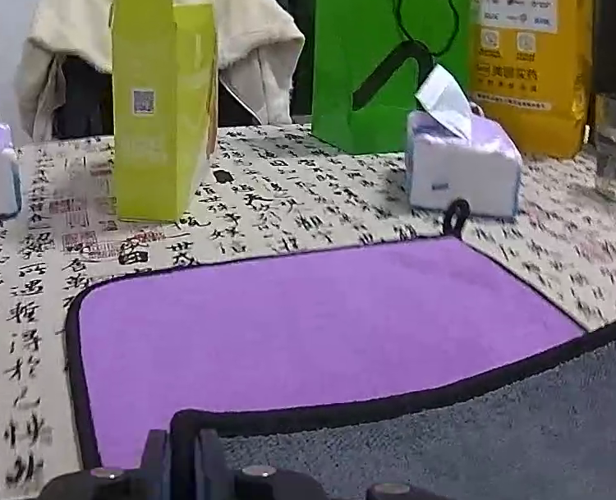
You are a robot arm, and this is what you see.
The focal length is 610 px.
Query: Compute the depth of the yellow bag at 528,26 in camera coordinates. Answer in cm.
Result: around 70.1cm
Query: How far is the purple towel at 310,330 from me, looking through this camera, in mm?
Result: around 329mm
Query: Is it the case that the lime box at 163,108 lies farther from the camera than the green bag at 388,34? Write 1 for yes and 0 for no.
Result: 0
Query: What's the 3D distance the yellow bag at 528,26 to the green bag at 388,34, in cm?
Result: around 19.7cm
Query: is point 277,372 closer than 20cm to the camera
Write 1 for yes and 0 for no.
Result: 0
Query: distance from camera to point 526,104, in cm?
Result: around 74.0cm
